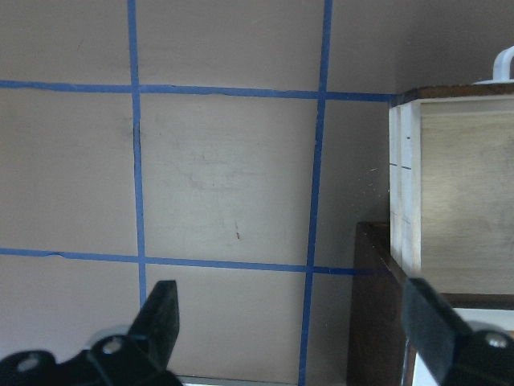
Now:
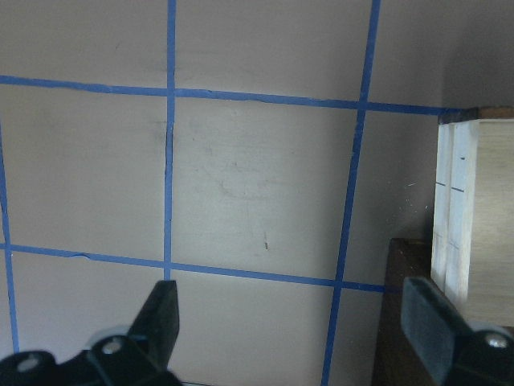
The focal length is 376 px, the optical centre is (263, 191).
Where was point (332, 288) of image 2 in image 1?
[304, 273]
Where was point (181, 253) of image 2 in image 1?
[154, 247]
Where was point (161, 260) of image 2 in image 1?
[136, 254]
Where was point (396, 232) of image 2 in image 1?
[361, 216]
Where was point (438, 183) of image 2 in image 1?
[391, 164]
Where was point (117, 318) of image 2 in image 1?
[95, 315]
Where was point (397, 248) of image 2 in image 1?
[363, 231]
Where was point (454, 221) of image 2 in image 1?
[404, 198]
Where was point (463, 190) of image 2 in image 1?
[410, 168]
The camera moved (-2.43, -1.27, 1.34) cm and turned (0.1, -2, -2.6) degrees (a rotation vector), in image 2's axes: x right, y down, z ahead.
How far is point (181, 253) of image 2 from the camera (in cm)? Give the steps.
In image 1: (154, 247)
Lens distortion: small
Without the rotation = (154, 247) rotated by (-0.1, 2, 2.6) degrees = (166, 242)
Disparity in x = 166 - 181 = -15 px
Pixels from centre = 166 - 263 = -97 px
Depth = (focal length * move right - pixels from centre * move ahead) / disparity = (376 * (-2.43) - (-97) * 1.34) / (-15) = (-913.68 - (-129.98)) / (-15) = -783.7 / (-15) = 52.2 cm
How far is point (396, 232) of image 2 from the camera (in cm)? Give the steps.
In image 1: (361, 216)
Lens distortion: small
Without the rotation = (361, 216) rotated by (-0.1, 2, 2.6) degrees = (374, 222)
Disparity in x = 374 - 396 = -22 px
Pixels from centre = 374 - 263 = 111 px
Depth = (focal length * move right - pixels from centre * move ahead) / disparity = (376 * (-2.43) - 111 * 1.34) / (-22) = (-913.68 - 148.74) / (-22) = -1062.42 / (-22) = 48.3 cm
